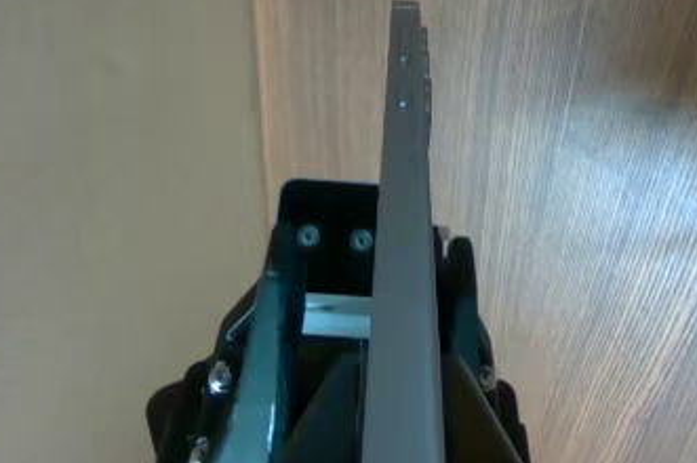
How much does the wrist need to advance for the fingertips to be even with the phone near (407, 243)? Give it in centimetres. 1.2 centimetres
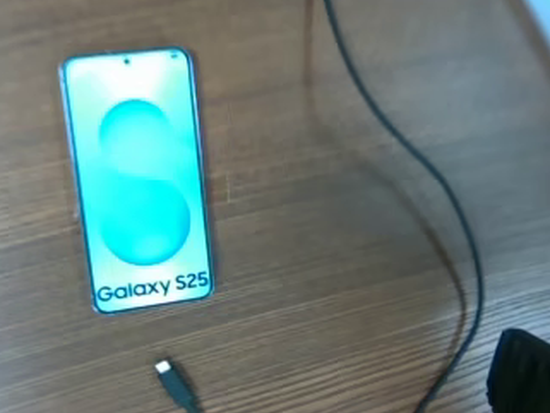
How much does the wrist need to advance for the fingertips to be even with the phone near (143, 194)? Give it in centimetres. 20.0 centimetres
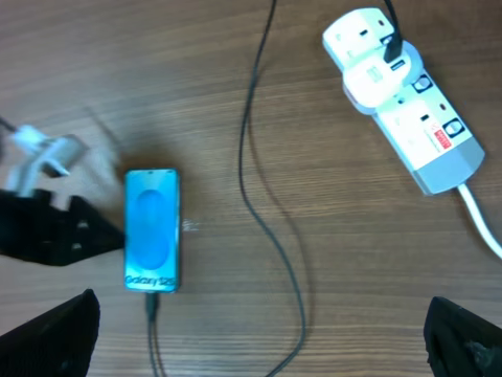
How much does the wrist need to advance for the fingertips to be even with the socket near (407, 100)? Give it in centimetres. 27.2 centimetres
